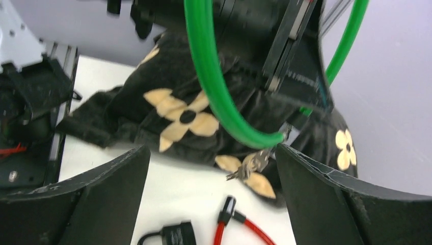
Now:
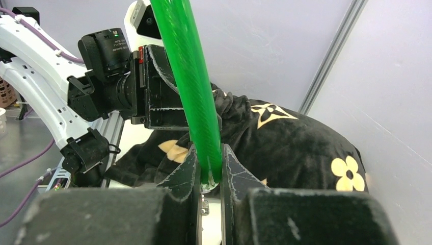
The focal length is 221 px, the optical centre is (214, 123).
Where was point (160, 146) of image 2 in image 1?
[146, 96]
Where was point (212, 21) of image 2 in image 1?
out of view
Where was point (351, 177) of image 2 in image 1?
[349, 150]
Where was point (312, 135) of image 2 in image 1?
hidden
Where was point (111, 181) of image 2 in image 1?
[68, 137]
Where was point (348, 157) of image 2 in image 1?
[346, 130]
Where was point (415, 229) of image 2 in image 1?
hidden
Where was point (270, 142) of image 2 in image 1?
[280, 106]
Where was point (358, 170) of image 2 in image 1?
[352, 144]
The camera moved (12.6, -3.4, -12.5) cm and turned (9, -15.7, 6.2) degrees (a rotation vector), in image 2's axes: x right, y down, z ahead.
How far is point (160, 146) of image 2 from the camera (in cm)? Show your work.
In image 1: (146, 96)
Lens distortion: small
Corrected for the turn = (146, 96) rotated by (-9, 15.7, -6.2) degrees = (208, 135)
Disparity in x = 208 − 160 = 48 px
Pixels from centre = 208 − 214 = -6 px
Depth = (focal length × move right − pixels from centre × move ahead) / disparity = (221 × 12.6 − (-6) × (-12.5)) / 48 = (2784.6 − 75) / 48 = 2709.6 / 48 = 56.4 cm
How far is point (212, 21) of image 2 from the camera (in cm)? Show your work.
In image 1: out of view, so can't triangulate
Depth ≈ 68.1 cm
